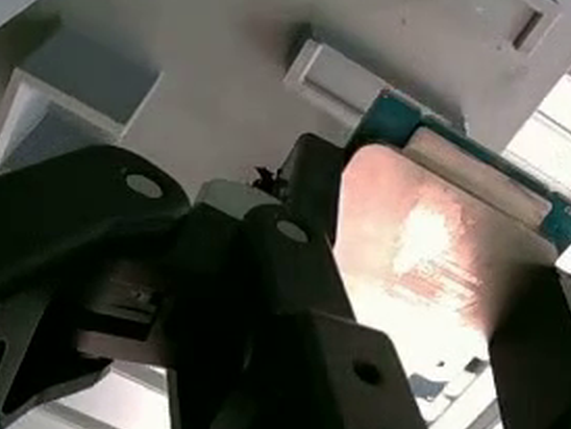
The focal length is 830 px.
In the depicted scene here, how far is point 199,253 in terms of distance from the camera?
0.354 feet

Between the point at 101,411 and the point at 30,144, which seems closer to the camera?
the point at 30,144

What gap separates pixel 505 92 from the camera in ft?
0.86

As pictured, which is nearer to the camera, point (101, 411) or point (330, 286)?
point (330, 286)

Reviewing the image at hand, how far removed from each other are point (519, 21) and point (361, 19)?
48mm

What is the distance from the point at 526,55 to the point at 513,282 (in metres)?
0.12

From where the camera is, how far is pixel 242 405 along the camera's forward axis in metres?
0.09

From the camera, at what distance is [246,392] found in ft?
0.31

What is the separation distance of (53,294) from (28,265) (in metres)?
0.01

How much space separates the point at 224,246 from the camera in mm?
111

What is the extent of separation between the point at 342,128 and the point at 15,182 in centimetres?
18.6

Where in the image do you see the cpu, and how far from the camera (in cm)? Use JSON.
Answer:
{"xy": [430, 246], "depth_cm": 14.3}

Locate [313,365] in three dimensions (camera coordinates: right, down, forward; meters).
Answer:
(0.003, 0.015, 0.083)

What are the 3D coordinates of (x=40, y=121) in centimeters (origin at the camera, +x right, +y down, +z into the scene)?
(-7.8, -2.9, 28.0)

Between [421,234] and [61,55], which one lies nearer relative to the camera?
[421,234]

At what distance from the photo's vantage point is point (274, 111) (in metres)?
0.28

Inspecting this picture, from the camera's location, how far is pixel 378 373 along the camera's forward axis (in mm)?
86

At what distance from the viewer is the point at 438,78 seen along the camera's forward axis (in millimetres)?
263
